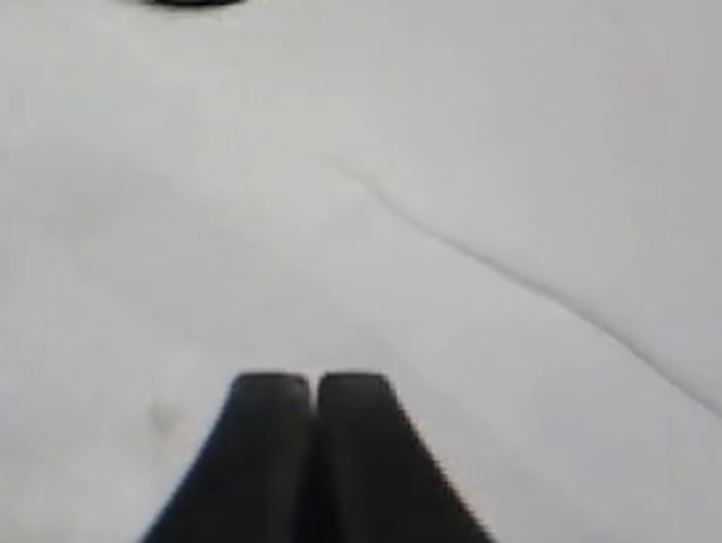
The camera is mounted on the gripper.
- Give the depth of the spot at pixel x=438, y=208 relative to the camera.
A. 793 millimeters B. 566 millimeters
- A
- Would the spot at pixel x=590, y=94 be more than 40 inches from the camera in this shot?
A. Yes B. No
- B
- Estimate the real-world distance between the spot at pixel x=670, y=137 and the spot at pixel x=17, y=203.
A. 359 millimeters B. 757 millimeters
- A
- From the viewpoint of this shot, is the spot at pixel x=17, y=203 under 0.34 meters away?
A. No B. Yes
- A
